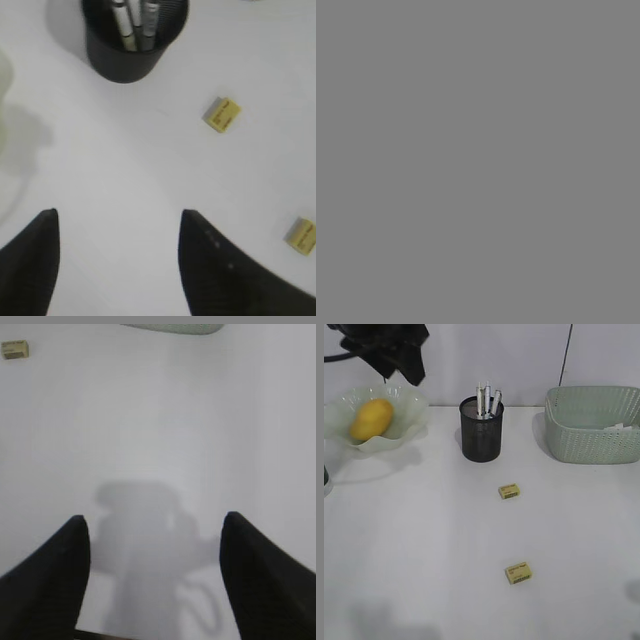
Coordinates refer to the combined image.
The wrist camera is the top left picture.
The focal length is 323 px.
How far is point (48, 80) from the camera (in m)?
0.339
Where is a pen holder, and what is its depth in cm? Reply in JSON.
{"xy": [136, 45], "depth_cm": 30.5}
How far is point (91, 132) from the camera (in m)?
0.341
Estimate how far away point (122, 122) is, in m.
0.343
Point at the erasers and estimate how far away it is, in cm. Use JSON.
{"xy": [221, 113], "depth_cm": 33.9}
